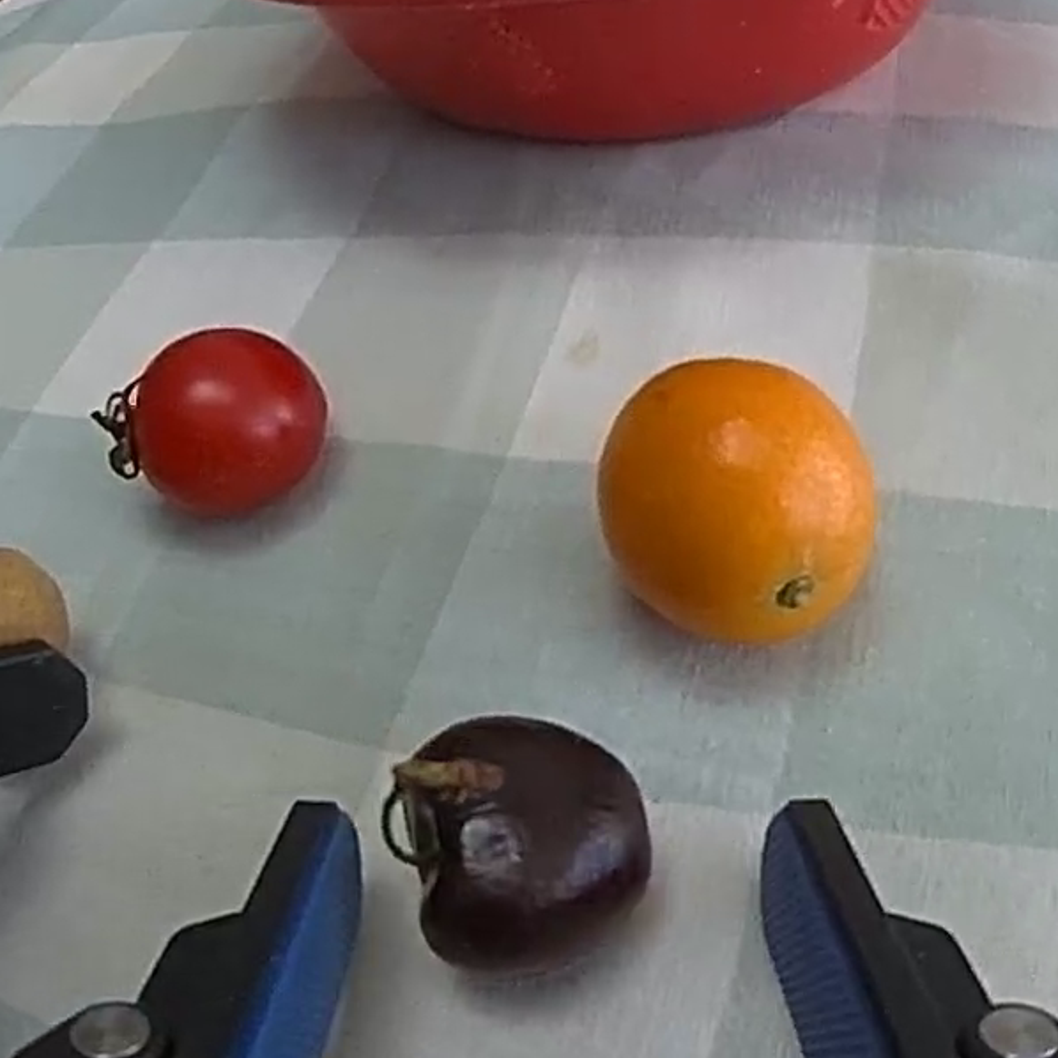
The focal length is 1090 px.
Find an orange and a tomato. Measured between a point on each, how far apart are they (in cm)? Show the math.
Orange: at (729, 471), depth ≈ 12.7 cm
Tomato: at (218, 423), depth ≈ 16.1 cm
Difference across the image ≈ 7.3 cm
Depth difference = 16.1 - 12.7 = 3.4 cm
Total distance = √(difference across the image² + depth difference²) = √(7.3² + 3.4²) = 8.1 cm
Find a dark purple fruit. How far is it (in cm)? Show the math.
Position in the image: (524, 830)
Edge pixels: (472, 719), (570, 958)
Apparent span = √((570 - 472)² + (958 - 719)²) = 258 px
Real span ≈ 2.9 cm
Depth = focal length × real span / apparent span = 1090 × 2.9 / 258 = 12.3 cm
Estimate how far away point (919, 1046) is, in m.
0.073
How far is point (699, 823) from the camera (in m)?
0.133
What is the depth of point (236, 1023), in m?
0.078
